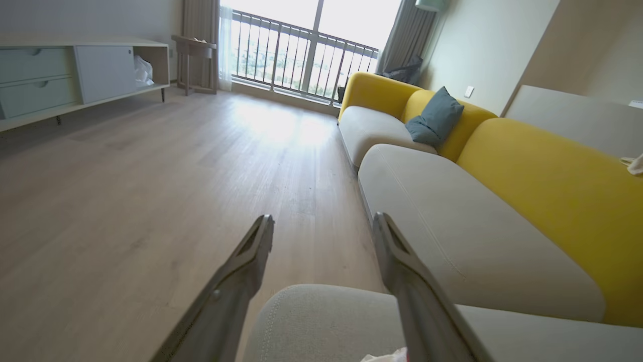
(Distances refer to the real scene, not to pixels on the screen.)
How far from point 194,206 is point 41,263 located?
503 mm

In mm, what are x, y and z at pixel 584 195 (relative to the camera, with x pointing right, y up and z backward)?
(875, -43, -791)

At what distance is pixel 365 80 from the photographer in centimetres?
242.2

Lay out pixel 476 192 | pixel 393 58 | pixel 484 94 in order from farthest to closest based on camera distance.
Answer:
1. pixel 393 58
2. pixel 484 94
3. pixel 476 192

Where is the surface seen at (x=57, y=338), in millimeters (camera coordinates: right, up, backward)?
(-637, -379, -566)

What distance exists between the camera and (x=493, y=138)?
1.270 metres

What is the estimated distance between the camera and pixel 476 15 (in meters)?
2.066

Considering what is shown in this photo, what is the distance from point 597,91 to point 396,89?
4.570ft

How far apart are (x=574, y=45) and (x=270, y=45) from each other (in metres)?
2.924

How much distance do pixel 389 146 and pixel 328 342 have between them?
3.896ft

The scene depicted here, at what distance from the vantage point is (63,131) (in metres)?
1.399

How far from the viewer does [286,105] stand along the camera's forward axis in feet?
10.462

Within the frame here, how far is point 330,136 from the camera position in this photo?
8.173ft

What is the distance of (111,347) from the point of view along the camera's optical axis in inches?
23.05

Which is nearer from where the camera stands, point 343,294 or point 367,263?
point 343,294

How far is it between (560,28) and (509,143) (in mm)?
917

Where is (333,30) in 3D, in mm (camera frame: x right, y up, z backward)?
(159, 1875, -3043)

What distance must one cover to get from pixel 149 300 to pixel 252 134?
1.525m

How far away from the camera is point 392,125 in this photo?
184.8 centimetres

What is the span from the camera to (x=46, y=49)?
3.657 feet

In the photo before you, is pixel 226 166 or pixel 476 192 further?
pixel 226 166

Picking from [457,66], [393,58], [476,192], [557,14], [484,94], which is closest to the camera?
[476,192]

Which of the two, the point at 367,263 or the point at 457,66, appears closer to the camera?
the point at 367,263
